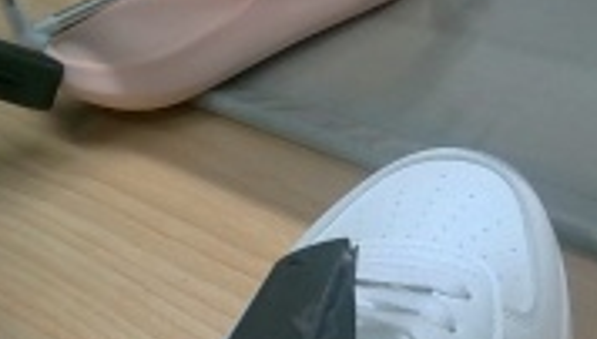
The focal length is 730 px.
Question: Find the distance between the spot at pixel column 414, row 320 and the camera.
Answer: 159mm

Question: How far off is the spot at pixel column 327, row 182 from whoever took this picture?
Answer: 342mm

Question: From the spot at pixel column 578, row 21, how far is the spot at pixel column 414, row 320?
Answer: 317mm

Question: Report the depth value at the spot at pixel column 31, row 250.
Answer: 344mm

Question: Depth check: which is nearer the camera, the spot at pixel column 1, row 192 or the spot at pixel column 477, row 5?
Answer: the spot at pixel column 1, row 192

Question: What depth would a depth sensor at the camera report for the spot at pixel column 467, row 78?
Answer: 389mm

